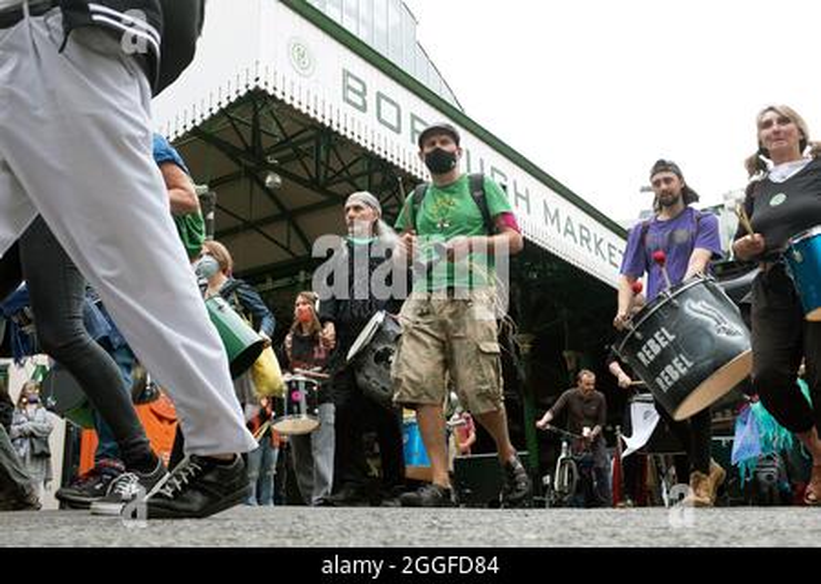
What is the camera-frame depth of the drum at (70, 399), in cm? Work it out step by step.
Edges: (44, 375), (91, 427)
Physical size parallel to the image plane: about 29.1 cm
Apparent size = sqrt((91 - 44)^2 + (427 - 375)^2) = 70 px
Focal length: about 850 px
Distance = focal length * physical size / apparent size = 850 * 29.1 / 70 = 353.4 cm
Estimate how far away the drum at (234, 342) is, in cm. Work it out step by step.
Edges: (212, 296), (241, 375)
Physical size parallel to the image plane: about 31.3 cm
Apparent size = sqrt((241 - 212)^2 + (375 - 296)^2) = 84 px
Distance = focal length * physical size / apparent size = 850 * 31.3 / 84 = 316.7 cm
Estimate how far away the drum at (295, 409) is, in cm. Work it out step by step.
Edges: (295, 374), (295, 436)
Physical size parallel to the image plane: about 37.8 cm
Apparent size = 436 - 374 = 62 px
Distance = focal length * physical size / apparent size = 850 * 37.8 / 62 = 518.2 cm
